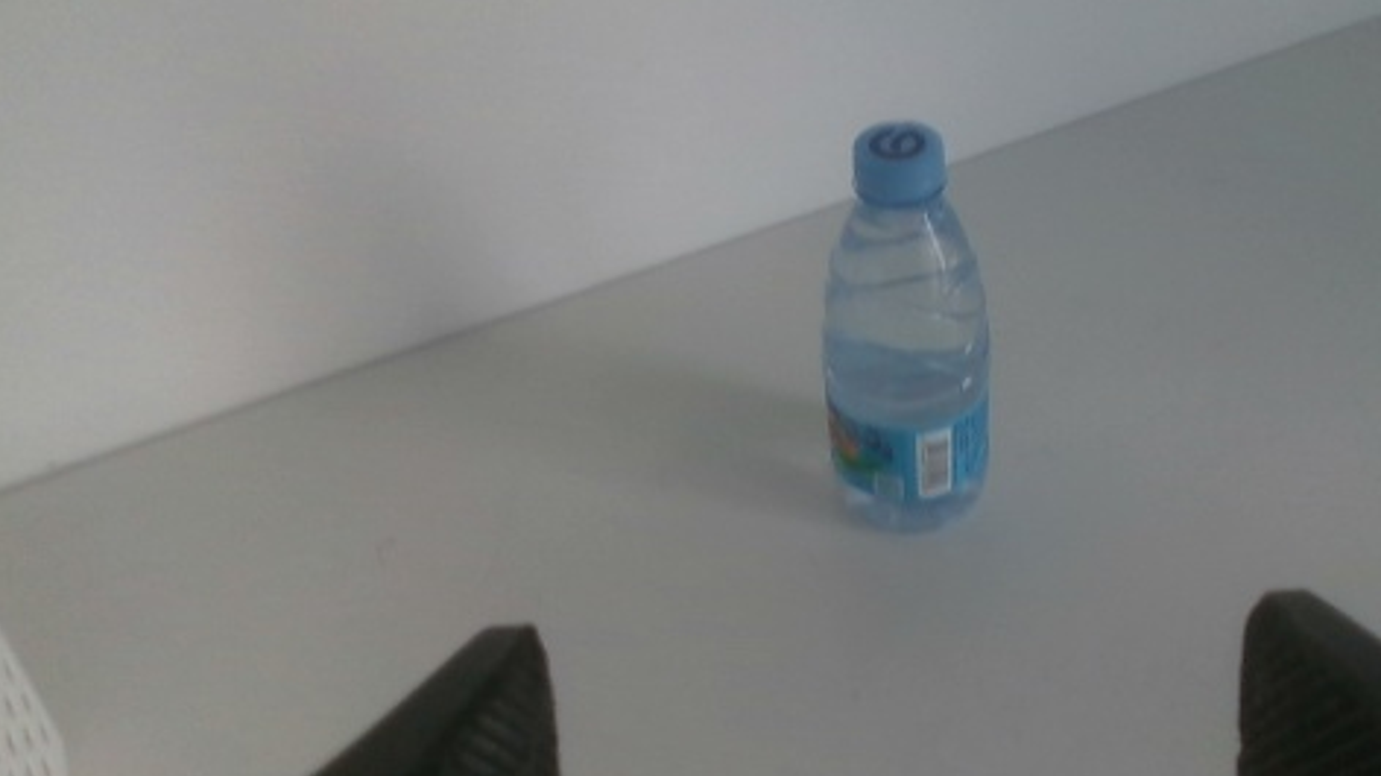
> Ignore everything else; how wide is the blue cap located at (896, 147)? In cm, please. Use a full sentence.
The blue cap located at (896, 147) has a width of 3.0 cm.
